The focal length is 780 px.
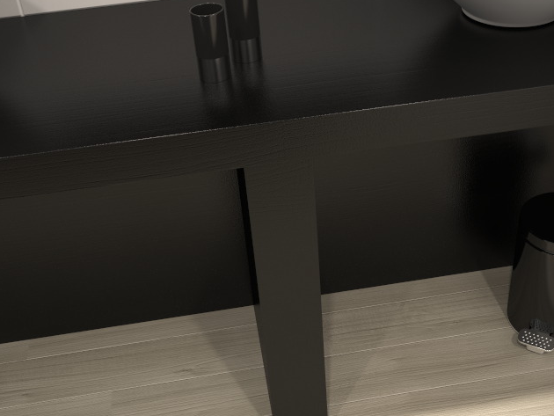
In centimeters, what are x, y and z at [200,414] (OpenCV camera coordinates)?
(-19, 51, 191)

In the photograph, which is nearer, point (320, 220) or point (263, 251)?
point (263, 251)

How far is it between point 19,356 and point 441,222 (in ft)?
3.96

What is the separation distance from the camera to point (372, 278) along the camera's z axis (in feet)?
7.28

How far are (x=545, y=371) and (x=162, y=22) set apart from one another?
126 cm

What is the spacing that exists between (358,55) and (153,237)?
2.59 feet

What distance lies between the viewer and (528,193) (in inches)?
83.6

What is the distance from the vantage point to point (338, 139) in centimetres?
138

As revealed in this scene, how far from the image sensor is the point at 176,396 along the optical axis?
1.97 meters

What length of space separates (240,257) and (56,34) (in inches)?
29.5

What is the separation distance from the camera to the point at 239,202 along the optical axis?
2.01 metres

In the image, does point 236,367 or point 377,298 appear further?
point 377,298

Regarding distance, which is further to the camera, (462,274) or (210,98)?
(462,274)

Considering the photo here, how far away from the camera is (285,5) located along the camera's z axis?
1.78 meters

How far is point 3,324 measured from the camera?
6.99ft

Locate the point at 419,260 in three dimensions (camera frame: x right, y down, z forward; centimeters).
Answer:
(41, 15, 221)

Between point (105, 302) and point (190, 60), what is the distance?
2.76 ft

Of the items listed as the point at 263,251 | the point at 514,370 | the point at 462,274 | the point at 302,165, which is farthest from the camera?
the point at 462,274

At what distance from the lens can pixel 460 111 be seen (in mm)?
1383

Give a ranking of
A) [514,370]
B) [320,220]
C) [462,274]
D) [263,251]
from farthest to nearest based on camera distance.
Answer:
[462,274]
[320,220]
[514,370]
[263,251]

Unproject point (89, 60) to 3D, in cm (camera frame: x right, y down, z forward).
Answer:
(-39, -30, 161)

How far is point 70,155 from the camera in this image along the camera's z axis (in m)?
1.33

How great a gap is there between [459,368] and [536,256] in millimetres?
348
